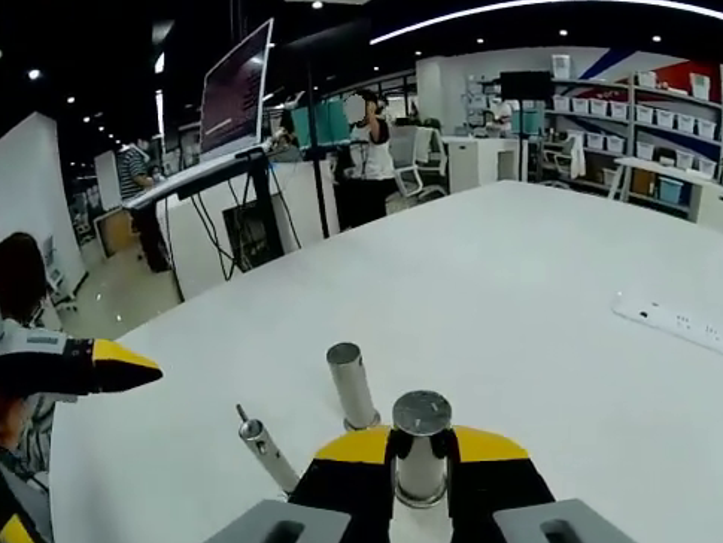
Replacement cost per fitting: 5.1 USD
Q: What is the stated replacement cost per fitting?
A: The stated replacement cost is 5.1 USD per fitting.
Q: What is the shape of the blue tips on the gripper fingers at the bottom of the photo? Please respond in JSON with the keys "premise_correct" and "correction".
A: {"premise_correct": false, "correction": "The tips of the gripper fingers are yellow and black, not blue; they taper toward the ends."}
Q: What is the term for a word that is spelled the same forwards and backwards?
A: Such a word is called a palindrome.
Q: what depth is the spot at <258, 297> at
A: The depth is 0.384 m.
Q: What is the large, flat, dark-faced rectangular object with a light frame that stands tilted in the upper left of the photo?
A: It appears to be a display screen.
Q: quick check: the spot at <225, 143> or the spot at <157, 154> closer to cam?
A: Should be the spot at <225, 143>.
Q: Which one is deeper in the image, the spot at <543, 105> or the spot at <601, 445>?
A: The spot at <543, 105> is the farther one.
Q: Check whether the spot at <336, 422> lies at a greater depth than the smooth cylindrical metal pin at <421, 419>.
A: Yes
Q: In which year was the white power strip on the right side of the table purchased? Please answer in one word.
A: Unknown
